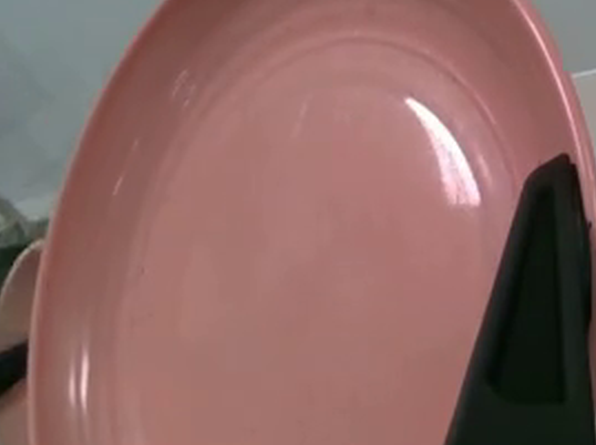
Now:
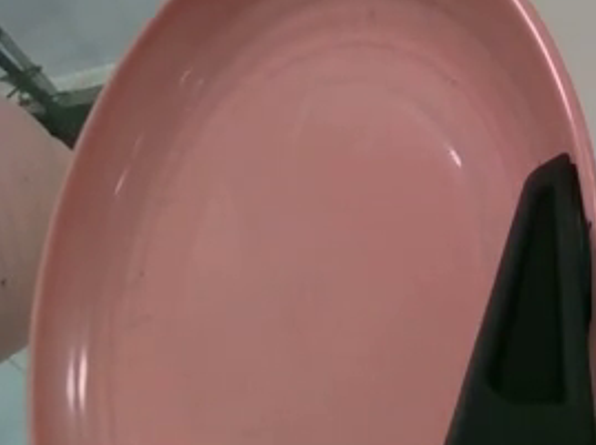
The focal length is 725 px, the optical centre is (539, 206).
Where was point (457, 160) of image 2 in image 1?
moved
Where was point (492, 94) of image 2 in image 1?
moved
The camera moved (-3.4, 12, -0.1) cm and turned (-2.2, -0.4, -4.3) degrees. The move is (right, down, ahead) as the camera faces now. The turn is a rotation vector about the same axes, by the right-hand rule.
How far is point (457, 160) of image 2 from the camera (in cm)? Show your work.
Match in image 1: it moved, so can't triangulate
Estimated depth ≈ 14.6 cm
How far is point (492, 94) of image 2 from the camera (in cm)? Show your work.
Match in image 1: it moved, so can't triangulate
Estimated depth ≈ 14.0 cm
